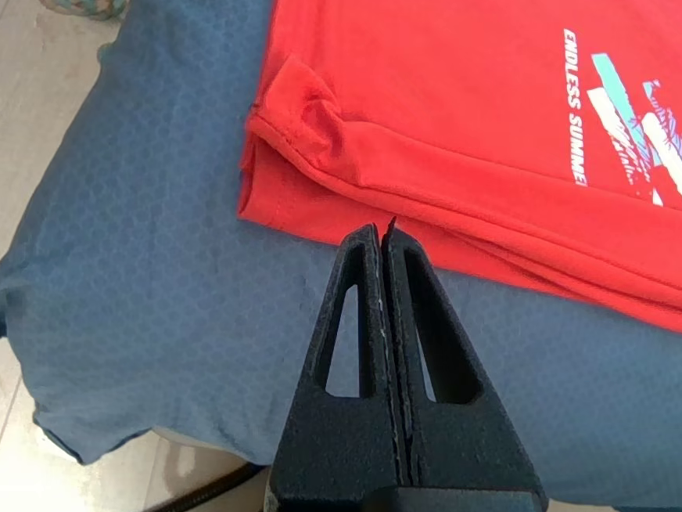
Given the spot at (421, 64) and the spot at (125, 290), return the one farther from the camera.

The spot at (421, 64).

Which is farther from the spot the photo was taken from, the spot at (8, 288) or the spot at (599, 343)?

The spot at (599, 343).

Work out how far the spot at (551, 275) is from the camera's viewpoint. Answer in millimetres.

302 mm.

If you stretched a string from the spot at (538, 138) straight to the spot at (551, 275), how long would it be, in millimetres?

91 mm.

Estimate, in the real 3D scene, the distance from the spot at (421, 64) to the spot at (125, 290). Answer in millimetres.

210 mm.

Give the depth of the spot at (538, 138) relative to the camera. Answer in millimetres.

329 mm.

